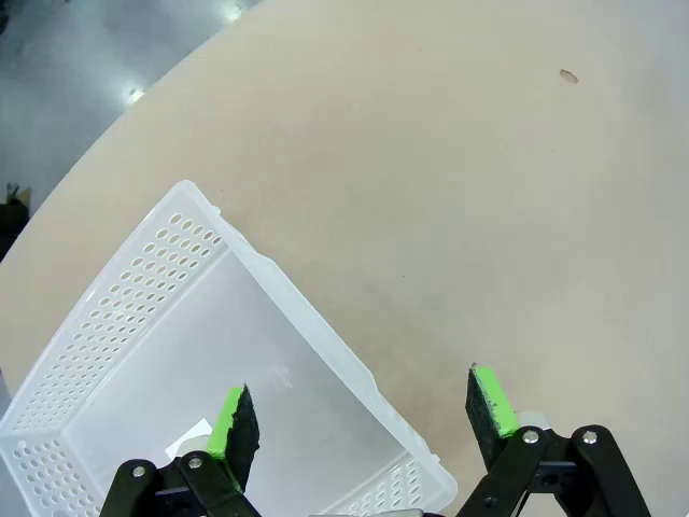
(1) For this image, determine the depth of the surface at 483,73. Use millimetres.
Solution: 253 millimetres
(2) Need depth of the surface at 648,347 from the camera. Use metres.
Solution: 0.207 metres
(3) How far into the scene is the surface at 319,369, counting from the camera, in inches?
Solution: 9.6 inches
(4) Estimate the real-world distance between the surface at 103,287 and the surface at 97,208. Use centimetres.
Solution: 12.7 centimetres
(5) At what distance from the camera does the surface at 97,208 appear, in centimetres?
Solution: 29.0 centimetres
